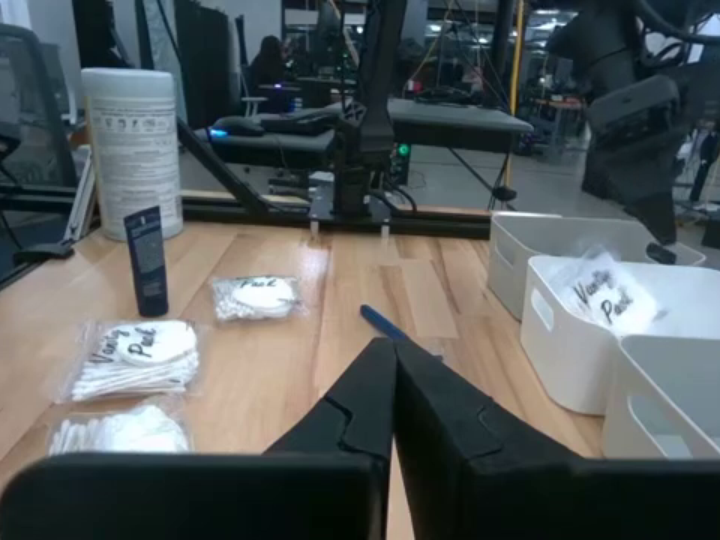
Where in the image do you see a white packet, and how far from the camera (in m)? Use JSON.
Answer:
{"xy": [608, 297], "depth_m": 0.431}

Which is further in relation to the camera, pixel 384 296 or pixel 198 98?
pixel 198 98

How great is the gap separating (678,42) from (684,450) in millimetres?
299

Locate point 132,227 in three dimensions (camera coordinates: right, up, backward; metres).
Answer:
(-0.200, 0.038, -0.423)

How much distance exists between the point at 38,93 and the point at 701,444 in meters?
1.265

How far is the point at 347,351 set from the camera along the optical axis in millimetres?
427

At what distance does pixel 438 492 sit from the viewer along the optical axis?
6.9 centimetres

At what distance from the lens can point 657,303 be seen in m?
0.443

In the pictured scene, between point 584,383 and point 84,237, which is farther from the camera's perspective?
point 84,237

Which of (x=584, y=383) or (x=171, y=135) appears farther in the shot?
(x=171, y=135)

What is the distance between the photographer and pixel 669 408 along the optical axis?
255 millimetres

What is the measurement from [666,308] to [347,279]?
0.324 meters

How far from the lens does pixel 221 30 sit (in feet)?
15.852

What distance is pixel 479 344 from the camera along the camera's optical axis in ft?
1.501

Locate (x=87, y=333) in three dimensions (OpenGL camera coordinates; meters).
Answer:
(-0.220, -0.052, -0.386)

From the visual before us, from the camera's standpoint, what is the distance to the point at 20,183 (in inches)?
30.22

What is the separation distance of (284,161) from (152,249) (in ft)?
2.280

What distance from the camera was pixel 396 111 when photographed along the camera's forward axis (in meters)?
1.076
